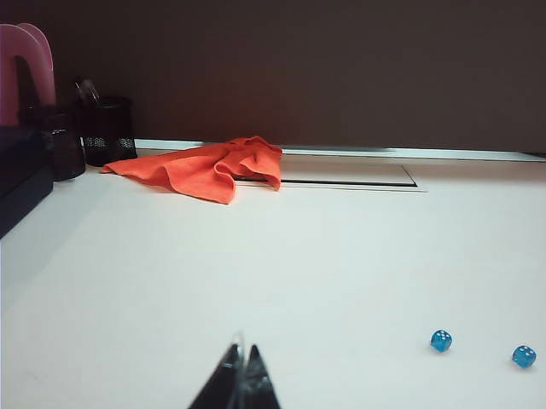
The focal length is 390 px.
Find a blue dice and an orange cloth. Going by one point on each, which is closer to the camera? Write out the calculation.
Blue dice: pixel (524, 355), depth ≈ 29.6 cm
Orange cloth: pixel (201, 172), depth ≈ 60.1 cm
Depths: 29.6 < 60.1
Closer: blue dice
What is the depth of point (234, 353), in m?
0.30
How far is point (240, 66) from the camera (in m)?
0.65
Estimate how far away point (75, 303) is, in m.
0.35
